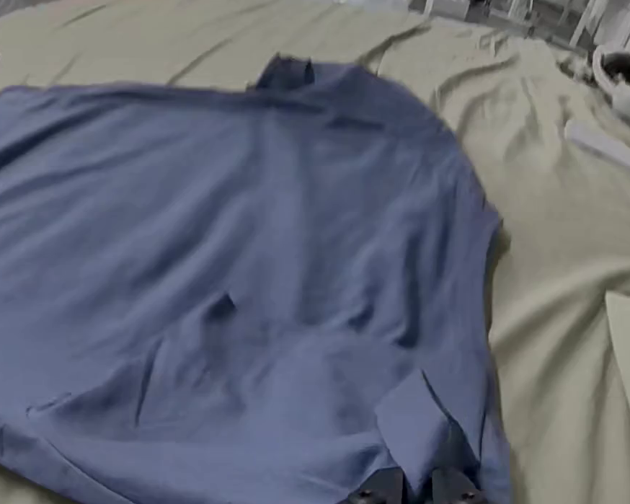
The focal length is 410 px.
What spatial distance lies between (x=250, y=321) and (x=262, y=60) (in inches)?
16.76

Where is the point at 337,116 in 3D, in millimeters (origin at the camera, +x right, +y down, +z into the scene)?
(19, -140, 414)

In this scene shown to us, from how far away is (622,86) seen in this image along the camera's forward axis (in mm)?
545

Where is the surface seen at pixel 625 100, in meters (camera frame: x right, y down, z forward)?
(0.515, -0.289, 0.545)

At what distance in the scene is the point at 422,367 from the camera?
0.232m

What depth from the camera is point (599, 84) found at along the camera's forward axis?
60.7 centimetres

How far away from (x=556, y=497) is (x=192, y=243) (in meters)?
0.294

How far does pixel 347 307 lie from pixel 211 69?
0.412m

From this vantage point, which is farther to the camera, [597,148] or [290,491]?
[597,148]

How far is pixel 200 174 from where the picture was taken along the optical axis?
35.7 cm

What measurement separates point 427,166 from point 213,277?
22.5 centimetres

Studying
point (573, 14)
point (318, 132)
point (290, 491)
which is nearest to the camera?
point (290, 491)

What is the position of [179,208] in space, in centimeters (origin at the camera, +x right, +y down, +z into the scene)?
(-11.0, -3.6, 32.6)

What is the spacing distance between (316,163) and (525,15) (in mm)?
4166

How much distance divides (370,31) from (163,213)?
556 millimetres

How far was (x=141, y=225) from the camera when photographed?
0.313 m

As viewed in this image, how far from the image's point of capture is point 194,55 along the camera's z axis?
0.556 metres

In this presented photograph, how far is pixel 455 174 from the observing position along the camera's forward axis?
367mm

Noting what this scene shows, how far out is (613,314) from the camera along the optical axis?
26.5 centimetres

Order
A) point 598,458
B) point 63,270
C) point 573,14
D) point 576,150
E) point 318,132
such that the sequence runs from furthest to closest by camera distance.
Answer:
point 573,14 > point 576,150 > point 318,132 > point 63,270 > point 598,458

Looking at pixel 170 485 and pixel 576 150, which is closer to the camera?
pixel 170 485

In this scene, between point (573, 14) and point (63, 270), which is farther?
point (573, 14)

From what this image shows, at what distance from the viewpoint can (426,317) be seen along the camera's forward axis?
0.856ft
